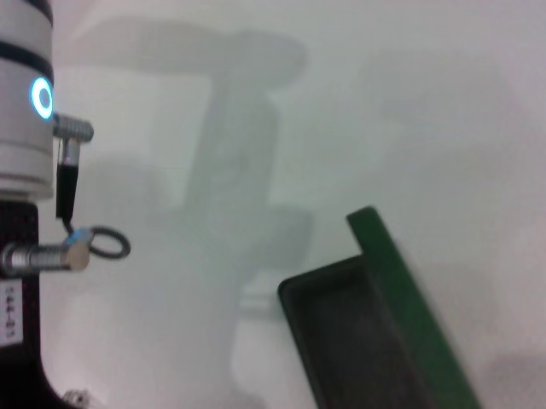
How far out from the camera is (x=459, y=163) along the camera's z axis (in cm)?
37.9

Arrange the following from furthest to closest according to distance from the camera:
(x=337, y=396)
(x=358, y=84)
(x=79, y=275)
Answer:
(x=358, y=84) > (x=79, y=275) > (x=337, y=396)

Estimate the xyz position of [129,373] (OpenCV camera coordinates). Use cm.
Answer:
(-9.2, 10.3, 31.9)

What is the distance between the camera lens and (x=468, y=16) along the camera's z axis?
1.482 ft

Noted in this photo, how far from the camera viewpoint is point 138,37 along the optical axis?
0.476m

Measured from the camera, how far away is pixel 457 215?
1.175 feet

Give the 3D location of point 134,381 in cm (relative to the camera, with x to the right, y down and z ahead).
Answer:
(-8.8, 10.7, 31.7)

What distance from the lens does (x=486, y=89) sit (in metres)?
0.411

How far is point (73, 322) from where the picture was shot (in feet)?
1.113

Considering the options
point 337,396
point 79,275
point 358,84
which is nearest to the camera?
point 337,396

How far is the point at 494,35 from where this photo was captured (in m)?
0.438

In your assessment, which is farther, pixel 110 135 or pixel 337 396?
pixel 110 135

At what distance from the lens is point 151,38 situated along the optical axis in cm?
47.3

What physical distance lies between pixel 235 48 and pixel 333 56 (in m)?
0.087

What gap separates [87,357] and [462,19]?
0.399 metres

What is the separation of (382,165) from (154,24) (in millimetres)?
257

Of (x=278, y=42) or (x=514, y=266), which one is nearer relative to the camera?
(x=514, y=266)

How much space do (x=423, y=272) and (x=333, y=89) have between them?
0.172 metres

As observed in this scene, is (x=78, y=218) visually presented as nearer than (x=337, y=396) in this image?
No

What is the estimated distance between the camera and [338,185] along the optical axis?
377mm

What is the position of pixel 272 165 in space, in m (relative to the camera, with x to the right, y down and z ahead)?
(-0.005, -0.030, 0.390)

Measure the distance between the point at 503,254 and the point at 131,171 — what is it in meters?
0.272

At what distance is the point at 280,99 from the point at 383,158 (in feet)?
0.331
